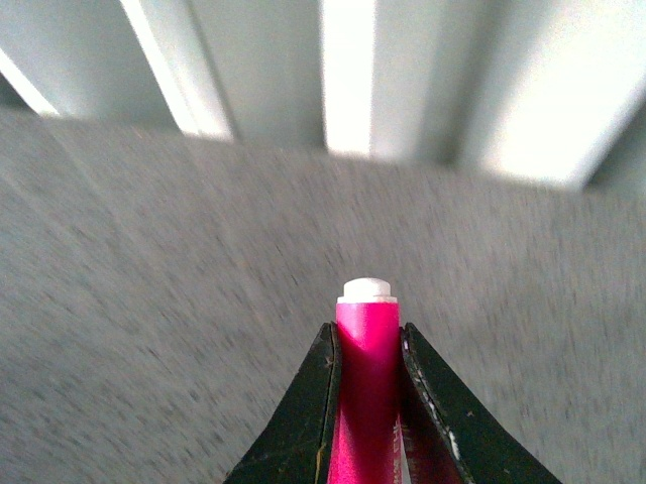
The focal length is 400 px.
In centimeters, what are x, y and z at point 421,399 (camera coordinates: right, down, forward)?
(1.8, 2.7, 7.2)

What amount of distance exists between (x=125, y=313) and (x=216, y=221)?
0.241ft

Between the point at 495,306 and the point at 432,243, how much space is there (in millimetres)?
48

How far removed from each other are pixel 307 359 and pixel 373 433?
0.075ft

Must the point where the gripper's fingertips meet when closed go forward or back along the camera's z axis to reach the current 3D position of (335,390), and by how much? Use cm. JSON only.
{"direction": "back", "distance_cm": 2.5}

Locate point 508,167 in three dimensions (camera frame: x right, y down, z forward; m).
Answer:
(0.121, -0.052, 0.262)

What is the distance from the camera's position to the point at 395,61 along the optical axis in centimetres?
23.7

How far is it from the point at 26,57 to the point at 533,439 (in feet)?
1.285

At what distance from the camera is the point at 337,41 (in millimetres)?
231

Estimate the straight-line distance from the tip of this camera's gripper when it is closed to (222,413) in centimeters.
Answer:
11.6

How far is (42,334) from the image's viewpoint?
21.5cm

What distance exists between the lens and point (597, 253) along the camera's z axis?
0.219 metres

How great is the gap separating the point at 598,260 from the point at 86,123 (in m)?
0.360

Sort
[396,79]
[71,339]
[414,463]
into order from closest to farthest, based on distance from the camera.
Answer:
[414,463] → [71,339] → [396,79]

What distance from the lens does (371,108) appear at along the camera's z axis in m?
0.266

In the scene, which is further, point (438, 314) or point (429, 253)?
point (429, 253)

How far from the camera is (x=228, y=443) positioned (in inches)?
7.08

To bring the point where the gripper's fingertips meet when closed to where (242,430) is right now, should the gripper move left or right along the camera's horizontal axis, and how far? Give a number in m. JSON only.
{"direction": "left", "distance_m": 0.045}

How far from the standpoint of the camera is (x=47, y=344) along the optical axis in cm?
21.2

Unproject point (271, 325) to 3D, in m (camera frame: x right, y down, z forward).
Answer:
(-0.027, 0.041, 0.209)

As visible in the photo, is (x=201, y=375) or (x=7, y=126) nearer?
(x=201, y=375)

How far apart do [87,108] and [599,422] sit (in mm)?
390

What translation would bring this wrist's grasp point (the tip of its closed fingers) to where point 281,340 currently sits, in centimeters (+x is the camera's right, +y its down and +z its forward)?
(-2.9, 2.5, 10.4)

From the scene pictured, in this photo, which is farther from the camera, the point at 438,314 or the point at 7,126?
the point at 7,126

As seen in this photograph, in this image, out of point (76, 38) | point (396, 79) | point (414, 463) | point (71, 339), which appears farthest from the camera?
point (76, 38)

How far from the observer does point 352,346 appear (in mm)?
89

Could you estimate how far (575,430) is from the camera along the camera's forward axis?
17.3cm
